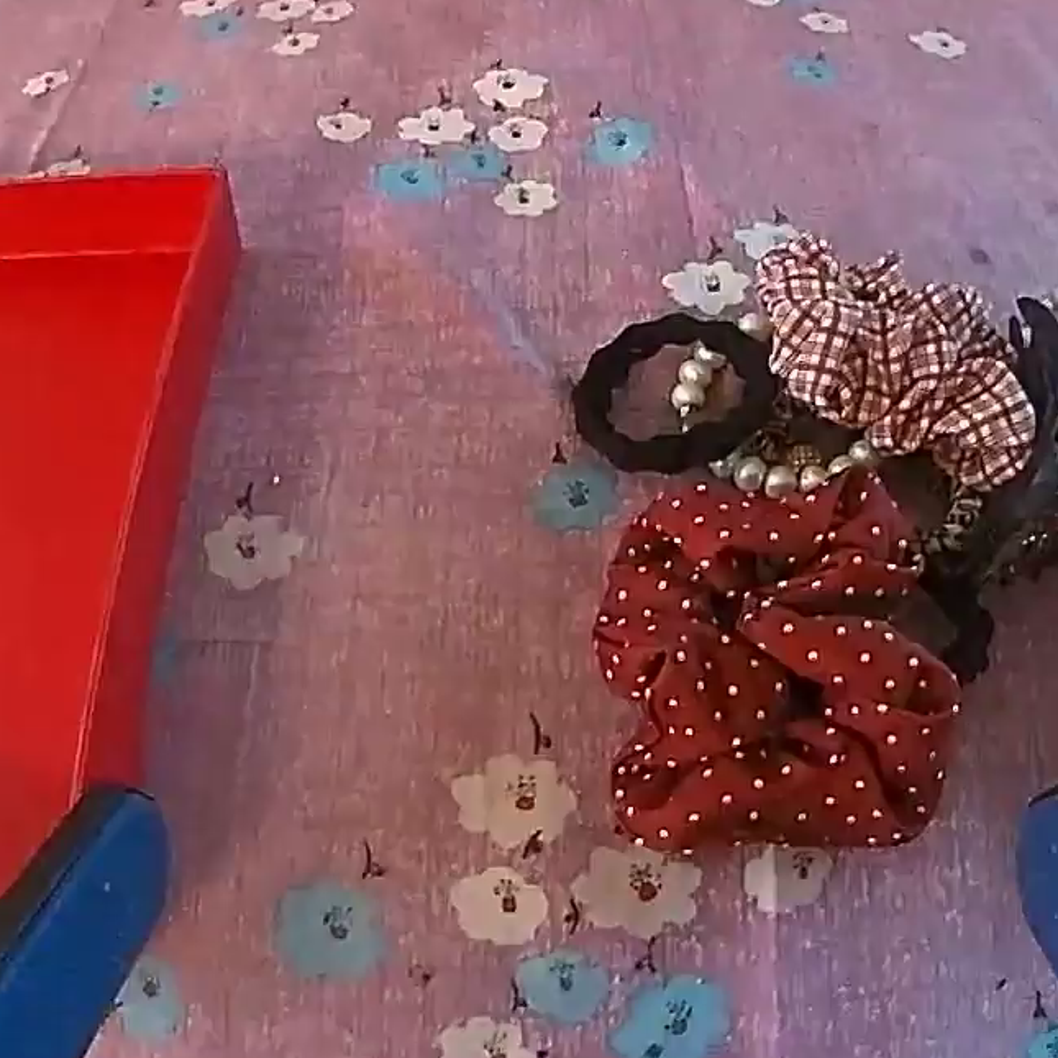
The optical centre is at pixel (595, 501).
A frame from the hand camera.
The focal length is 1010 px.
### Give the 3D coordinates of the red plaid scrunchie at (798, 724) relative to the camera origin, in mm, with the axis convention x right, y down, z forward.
(44, 49, 212)

